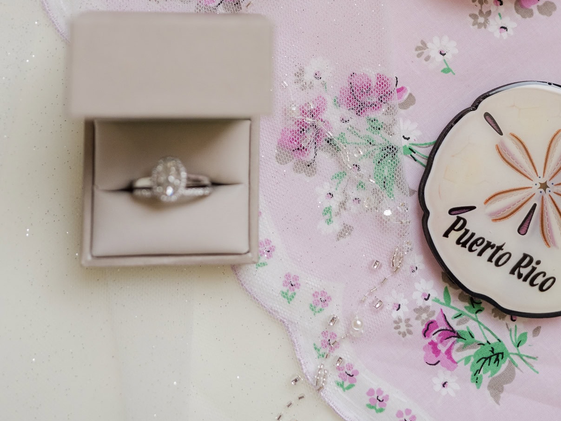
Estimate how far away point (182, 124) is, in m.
0.350
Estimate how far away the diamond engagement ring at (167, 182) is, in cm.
34.0
